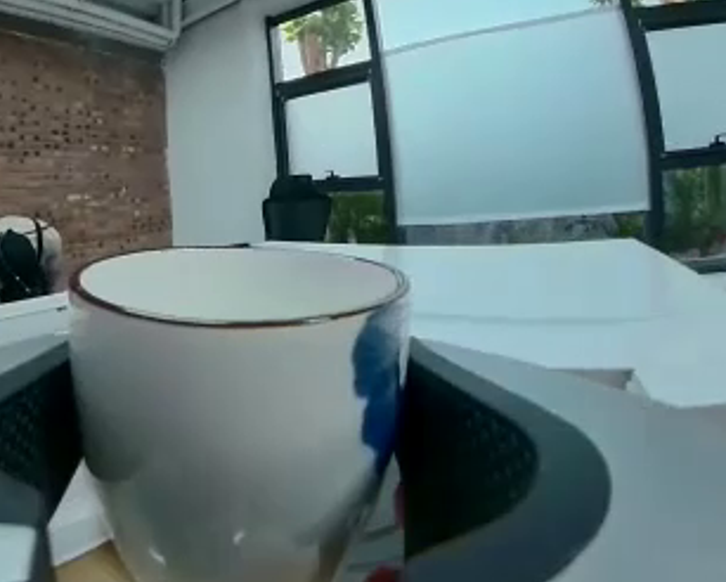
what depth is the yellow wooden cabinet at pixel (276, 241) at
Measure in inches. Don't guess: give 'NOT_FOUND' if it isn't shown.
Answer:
NOT_FOUND
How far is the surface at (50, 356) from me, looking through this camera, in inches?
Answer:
2.3 in
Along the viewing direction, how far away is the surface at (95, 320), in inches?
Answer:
2.1 in
